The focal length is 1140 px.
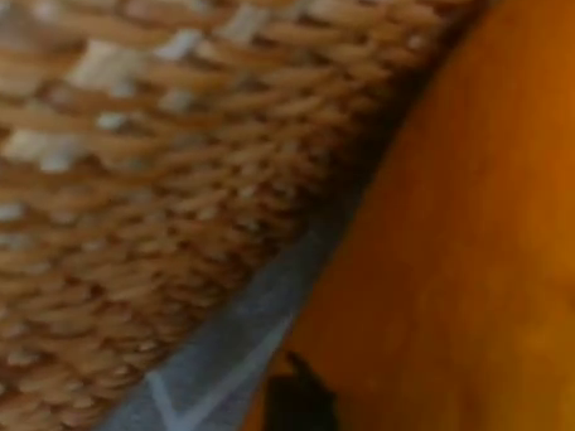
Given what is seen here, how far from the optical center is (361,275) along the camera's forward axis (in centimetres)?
12.2

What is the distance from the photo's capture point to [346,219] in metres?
0.166

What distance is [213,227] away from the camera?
0.136 metres

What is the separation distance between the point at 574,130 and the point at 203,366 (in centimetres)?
8.9

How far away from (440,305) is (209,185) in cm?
2.8

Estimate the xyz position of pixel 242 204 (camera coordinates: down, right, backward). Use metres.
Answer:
(-0.001, -0.005, -0.135)

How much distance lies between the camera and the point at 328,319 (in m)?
0.125

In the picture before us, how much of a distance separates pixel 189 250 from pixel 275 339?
0.118 feet

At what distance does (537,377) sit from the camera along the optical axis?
0.105 m

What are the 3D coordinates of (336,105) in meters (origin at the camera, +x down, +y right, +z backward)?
(-0.013, 0.006, -0.131)

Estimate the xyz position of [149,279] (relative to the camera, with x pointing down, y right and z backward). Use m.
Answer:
(0.008, -0.017, -0.138)

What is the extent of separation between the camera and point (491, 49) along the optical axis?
4.59 inches

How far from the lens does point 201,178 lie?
0.118 m

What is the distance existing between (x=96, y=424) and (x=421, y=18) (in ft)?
0.304

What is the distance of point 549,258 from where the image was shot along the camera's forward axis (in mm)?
105

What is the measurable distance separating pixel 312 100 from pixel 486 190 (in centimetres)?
2.2

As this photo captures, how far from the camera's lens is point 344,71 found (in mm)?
122
